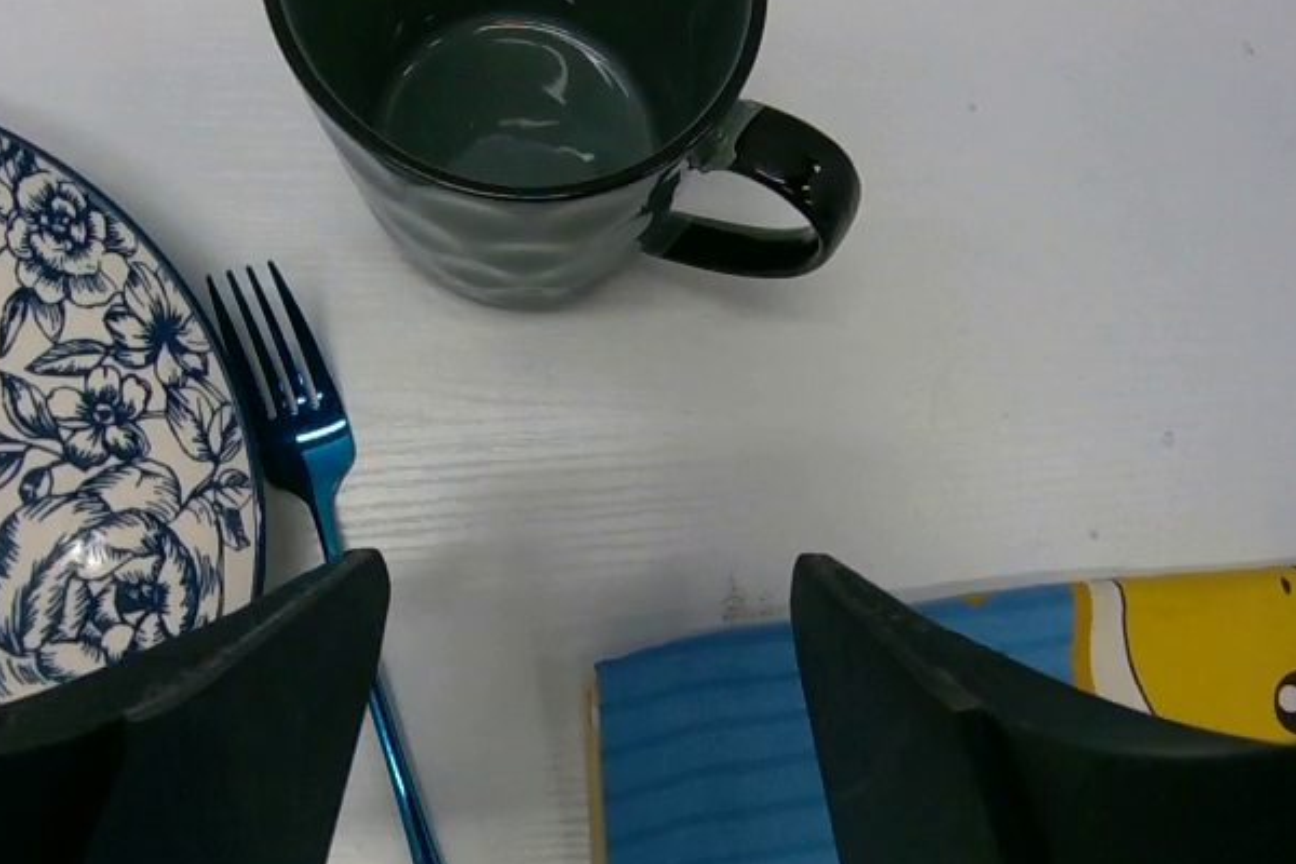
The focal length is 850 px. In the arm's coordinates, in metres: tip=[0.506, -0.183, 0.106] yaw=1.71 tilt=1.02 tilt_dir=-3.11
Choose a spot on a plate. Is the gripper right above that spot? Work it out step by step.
Plate: pixel (98, 504)
Going straight down, the gripper lands at: (551, 574)
Offset right in the picture ≈ -0.111 m
Offset up in the picture ≈ 0.016 m
Picture right, in the arm's axes = (cos(yaw), sin(yaw)) = (cos(1.71), sin(1.71)) = (-0.139, 0.990)
Picture up, in the arm's axes = (-sin(yaw), cos(yaw)) = (-0.990, -0.139)
Move = offset right * picture right + offset up * picture up = -0.111 * (-0.139, 0.990) + 0.016 * (-0.990, -0.139) = (0.000, -0.112) m
New position = tip + move = (0.506, -0.183) + (0.000, -0.112) = (0.506, -0.295) m
Distance to move = sqrt(0.000^2 + (-0.112)^2) = 0.112 m
Lined up (within 0.02 m)? 0.112 >= 0.02, so no
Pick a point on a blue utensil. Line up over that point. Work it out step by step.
Blue utensil: pixel (299, 426)
Going straight down, the gripper lands at: (551, 574)
Offset right in the picture ≈ -0.066 m
Offset up in the picture ≈ 0.036 m
Picture right, in the arm's axes = (cos(yaw), sin(yaw)) = (cos(1.71), sin(1.71)) = (-0.139, 0.990)
Picture up, in the arm's axes = (-sin(yaw), cos(yaw)) = (-0.990, -0.139)
Move = offset right * picture right + offset up * picture up = -0.066 * (-0.139, 0.990) + 0.036 * (-0.990, -0.139) = (-0.026, -0.070) m
New position = tip + move = (0.506, -0.183) + (-0.026, -0.070) = (0.480, -0.253) m
Distance to move = sqrt((-0.026)^2 + (-0.070)^2) = 0.075 m
Lined up before the move (within 0.02 m)? 0.075 >= 0.02, so no
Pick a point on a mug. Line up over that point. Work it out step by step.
Mug: pixel (521, 98)
Going straight down, the gripper lands at: (551, 574)
Offset right in the picture ≈ -0.012 m
Offset up in the picture ≈ 0.127 m
Picture right, in the arm's axes = (cos(yaw), sin(yaw)) = (cos(1.71), sin(1.71)) = (-0.139, 0.990)
Picture up, in the arm's axes = (-sin(yaw), cos(yaw)) = (-0.990, -0.139)
Move = offset right * picture right + offset up * picture up = -0.012 * (-0.139, 0.990) + 0.127 * (-0.990, -0.139) = (-0.124, -0.030) m
New position = tip + move = (0.506, -0.183) + (-0.124, -0.030) = (0.382, -0.213) m
Distance to move = sqrt((-0.124)^2 + (-0.030)^2) = 0.128 m
Lined up before the move (within 0.02 m)? 0.128 >= 0.02, so no
